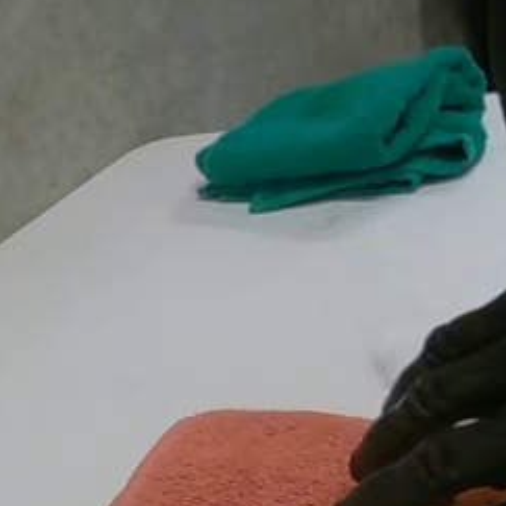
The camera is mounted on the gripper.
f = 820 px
Question: What length does the green cloth have?
Answer: 0.238 m

Question: depth of the green cloth
Answer: 0.585 m

